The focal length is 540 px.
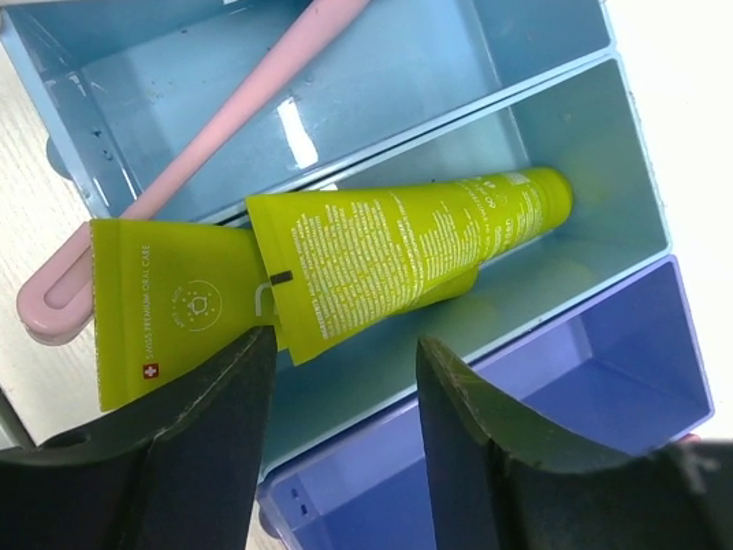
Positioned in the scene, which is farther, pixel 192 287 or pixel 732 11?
pixel 732 11

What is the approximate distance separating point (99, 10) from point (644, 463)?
180 mm

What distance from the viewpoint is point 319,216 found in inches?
5.86

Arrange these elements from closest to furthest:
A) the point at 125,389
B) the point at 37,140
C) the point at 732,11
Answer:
the point at 125,389 < the point at 37,140 < the point at 732,11

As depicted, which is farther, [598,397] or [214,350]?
[598,397]

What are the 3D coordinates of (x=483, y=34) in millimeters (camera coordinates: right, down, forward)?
(51, -104, 234)

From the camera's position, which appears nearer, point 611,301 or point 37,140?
point 37,140

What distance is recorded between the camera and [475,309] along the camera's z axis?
0.673 feet

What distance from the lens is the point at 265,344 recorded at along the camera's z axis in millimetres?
136

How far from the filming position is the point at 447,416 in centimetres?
9.0

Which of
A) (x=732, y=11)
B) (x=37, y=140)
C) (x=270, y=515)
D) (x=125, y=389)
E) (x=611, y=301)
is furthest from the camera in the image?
(x=732, y=11)

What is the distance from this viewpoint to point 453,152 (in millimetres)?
237

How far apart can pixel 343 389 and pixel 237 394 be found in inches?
3.25

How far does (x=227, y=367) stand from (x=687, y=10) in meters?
0.288

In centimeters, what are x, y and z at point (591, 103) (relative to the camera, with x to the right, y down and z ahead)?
(8.2, -6.3, 19.6)

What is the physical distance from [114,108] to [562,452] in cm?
19.5

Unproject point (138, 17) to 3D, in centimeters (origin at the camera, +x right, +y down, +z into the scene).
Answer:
(-7.5, -8.5, 17.4)

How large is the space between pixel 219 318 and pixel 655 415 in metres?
0.184

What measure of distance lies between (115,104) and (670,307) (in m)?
0.223

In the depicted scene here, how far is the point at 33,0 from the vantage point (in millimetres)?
128

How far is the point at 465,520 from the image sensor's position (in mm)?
73

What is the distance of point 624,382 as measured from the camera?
247 millimetres

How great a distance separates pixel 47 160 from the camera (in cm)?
19.9
